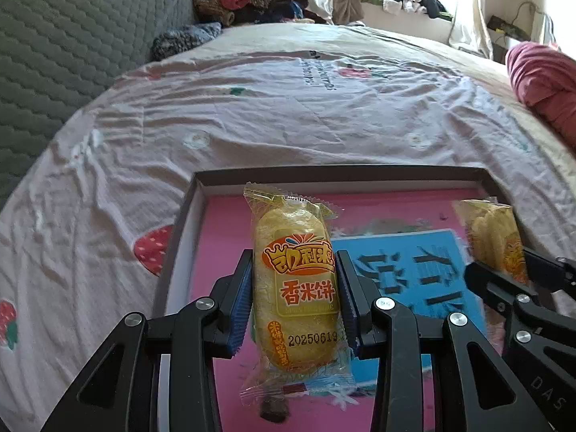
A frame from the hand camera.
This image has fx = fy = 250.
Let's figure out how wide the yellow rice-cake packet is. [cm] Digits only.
3.4
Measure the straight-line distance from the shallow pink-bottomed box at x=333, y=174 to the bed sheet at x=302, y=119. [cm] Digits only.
12.1
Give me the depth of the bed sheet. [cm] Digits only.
30.5
